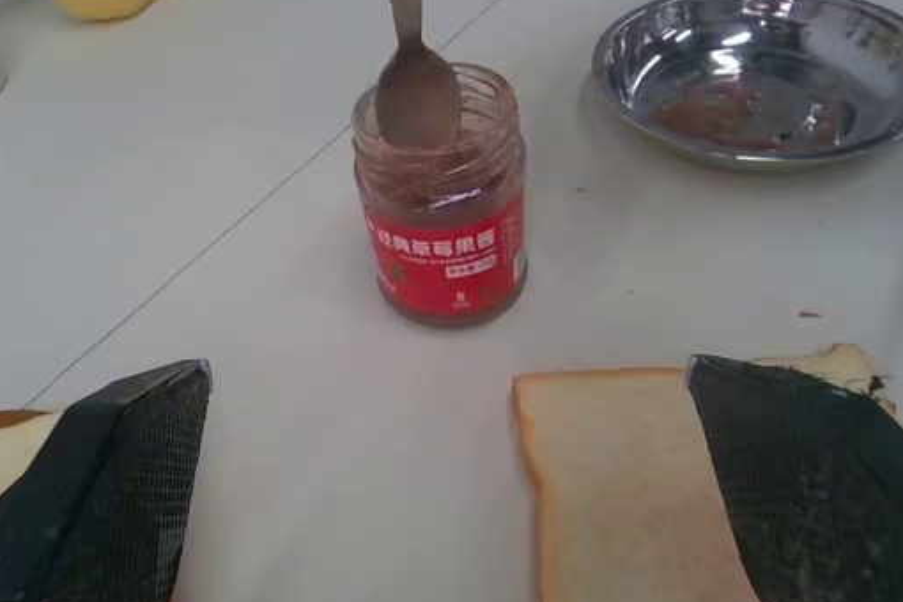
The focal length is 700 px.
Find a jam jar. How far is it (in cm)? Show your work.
Location: (447, 216)
Opposite edges: (361, 198), (525, 192)
Apparent size = √((525 - 361)² + (198 - 192)²) = 164 px
Actual size ≈ 5.2 cm
Distance = focal length × actual size / apparent size = 700 × 5.2 / 164 = 22.2 cm
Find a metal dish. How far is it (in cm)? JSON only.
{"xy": [769, 69], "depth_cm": 32.1}
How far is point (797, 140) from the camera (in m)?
0.293
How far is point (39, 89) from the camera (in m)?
0.433
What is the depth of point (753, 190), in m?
0.281
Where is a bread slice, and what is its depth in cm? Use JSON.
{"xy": [650, 546], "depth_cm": 18.4}
